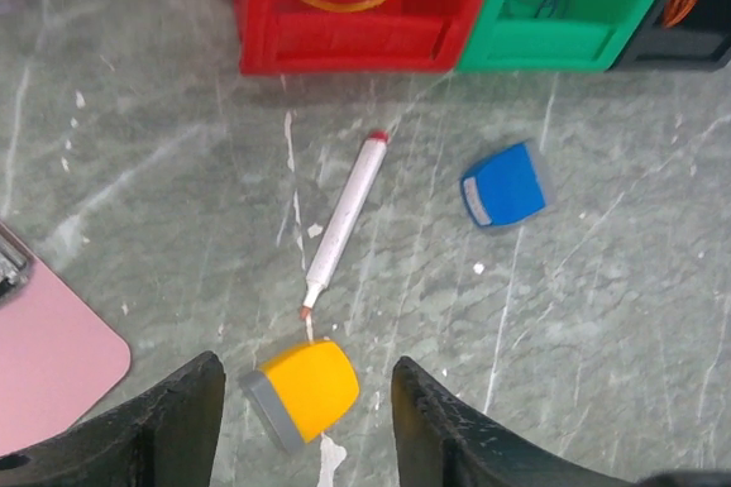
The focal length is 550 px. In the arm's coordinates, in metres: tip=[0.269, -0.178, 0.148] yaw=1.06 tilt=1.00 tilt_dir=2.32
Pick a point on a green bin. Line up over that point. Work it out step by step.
Green bin: pixel (544, 30)
Going straight down, the gripper lands at: (202, 343)
Error right in the image: about 0.175 m
Error up in the image: about 0.174 m
Image right, in the arm's axes = (cos(yaw), sin(yaw)) = (cos(1.06), sin(1.06)) = (0.489, 0.872)
Image up, in the arm's axes = (-sin(yaw), cos(yaw)) = (-0.872, 0.489)
Move = error right * image right + error up * image up = 0.175 * (0.489, 0.872) + 0.174 * (-0.872, 0.489) = (-0.066, 0.238) m
Target = tip + move = (0.269, -0.178) + (-0.066, 0.238) = (0.203, 0.060) m
Distance to move = sqrt((-0.066)^2 + 0.238^2) = 0.247 m
Lined up already (within 0.02 m)? 0.247 >= 0.02, so no
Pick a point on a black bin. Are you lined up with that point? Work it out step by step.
Black bin: pixel (697, 46)
Going straight down, the gripper lands at: (202, 343)
Error right in the image: about 0.322 m
Error up in the image: about 0.201 m
Image right, in the arm's axes = (cos(yaw), sin(yaw)) = (cos(1.06), sin(1.06)) = (0.489, 0.872)
Image up, in the arm's axes = (-sin(yaw), cos(yaw)) = (-0.872, 0.489)
Move = error right * image right + error up * image up = 0.322 * (0.489, 0.872) + 0.201 * (-0.872, 0.489) = (-0.018, 0.379) m
Target = tip + move = (0.269, -0.178) + (-0.018, 0.379) = (0.251, 0.201) m
Distance to move = sqrt((-0.018)^2 + 0.379^2) = 0.379 m
Lined up (within 0.02 m)? 0.379 >= 0.02, so no
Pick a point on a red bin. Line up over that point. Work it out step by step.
Red bin: pixel (309, 30)
Going straight down, the gripper lands at: (202, 343)
Error right in the image: about 0.036 m
Error up in the image: about 0.144 m
Image right, in the arm's axes = (cos(yaw), sin(yaw)) = (cos(1.06), sin(1.06)) = (0.489, 0.872)
Image up, in the arm's axes = (-sin(yaw), cos(yaw)) = (-0.872, 0.489)
Move = error right * image right + error up * image up = 0.036 * (0.489, 0.872) + 0.144 * (-0.872, 0.489) = (-0.108, 0.102) m
Target = tip + move = (0.269, -0.178) + (-0.108, 0.102) = (0.161, -0.076) m
Distance to move = sqrt((-0.108)^2 + 0.102^2) = 0.149 m
Lined up already (within 0.02 m)? 0.149 >= 0.02, so no
